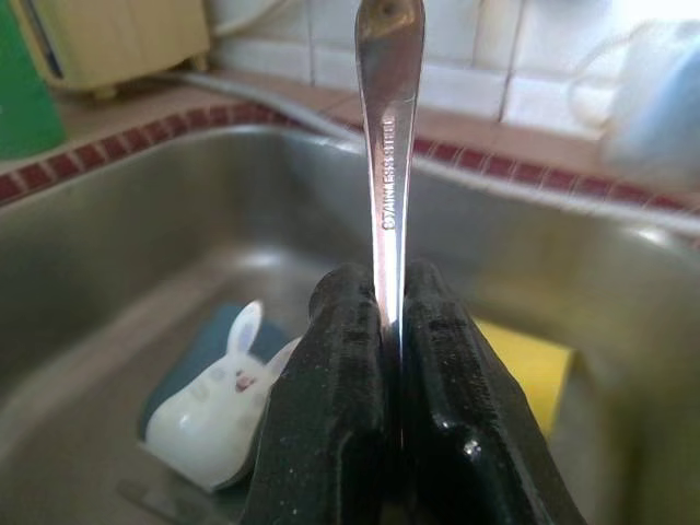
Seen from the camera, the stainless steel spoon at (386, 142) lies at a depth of 10 cm.
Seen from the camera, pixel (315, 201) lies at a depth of 37 cm.
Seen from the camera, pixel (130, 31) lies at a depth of 37 cm.
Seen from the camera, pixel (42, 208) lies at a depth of 30 cm.
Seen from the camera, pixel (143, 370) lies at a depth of 34 cm.
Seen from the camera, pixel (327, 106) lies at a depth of 38 cm.
